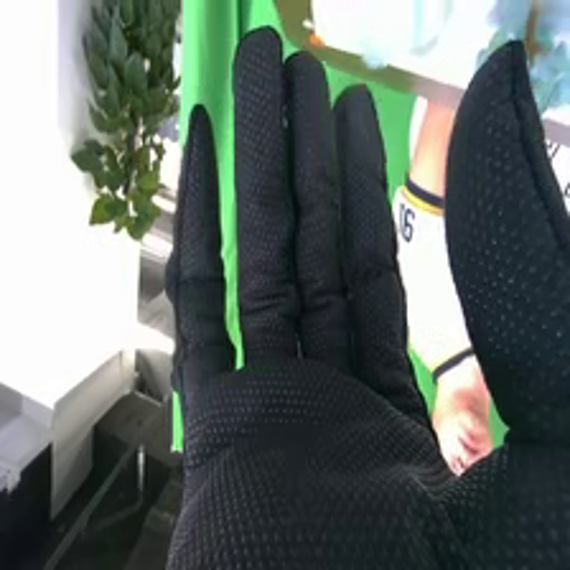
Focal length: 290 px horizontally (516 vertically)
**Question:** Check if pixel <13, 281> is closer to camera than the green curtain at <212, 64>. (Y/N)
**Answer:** N

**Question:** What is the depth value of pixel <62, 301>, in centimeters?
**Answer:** 265.6 cm

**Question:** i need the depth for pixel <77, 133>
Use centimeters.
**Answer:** 235.1 cm

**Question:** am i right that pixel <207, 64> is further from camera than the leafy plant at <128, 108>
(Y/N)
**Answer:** N

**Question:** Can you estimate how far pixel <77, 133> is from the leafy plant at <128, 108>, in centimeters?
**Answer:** 41.4 cm

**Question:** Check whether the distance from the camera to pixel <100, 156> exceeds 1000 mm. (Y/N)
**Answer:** Y

